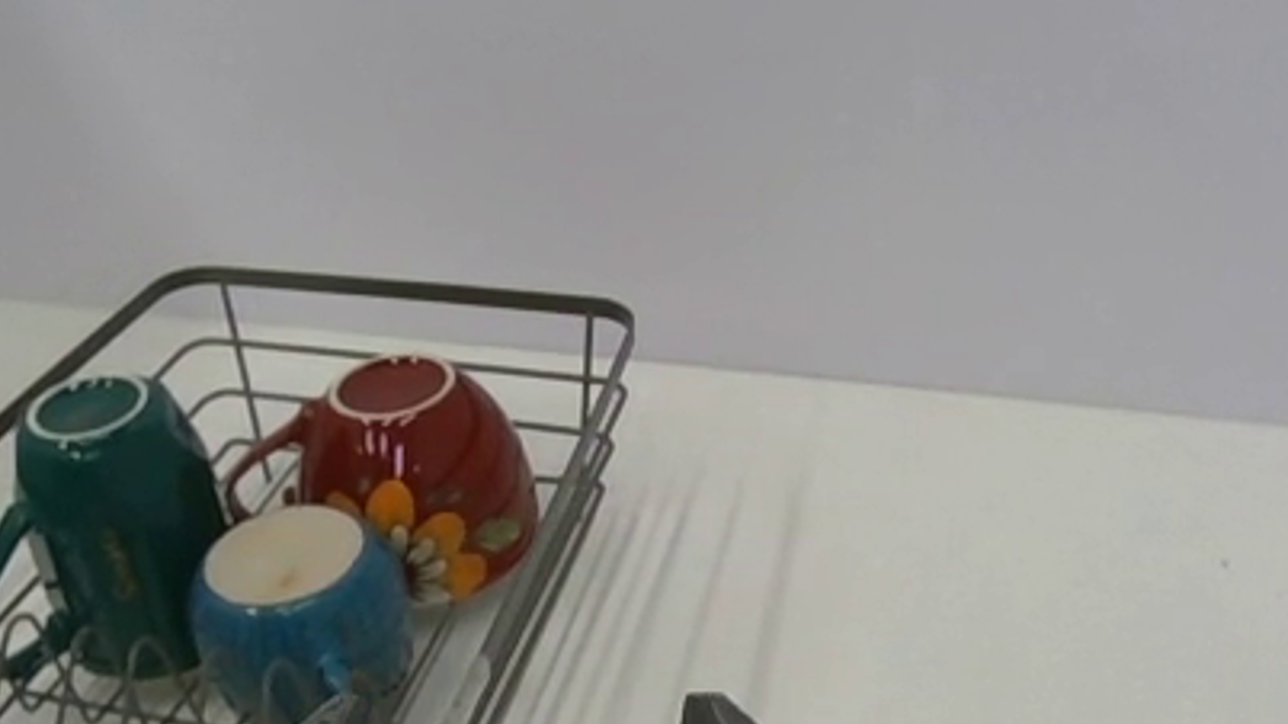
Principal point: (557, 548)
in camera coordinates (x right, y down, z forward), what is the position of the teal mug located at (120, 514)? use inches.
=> [-6.6, -0.5, 18.9]
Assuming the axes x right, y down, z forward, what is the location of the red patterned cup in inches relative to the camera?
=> [-2.5, -1.7, 20.5]
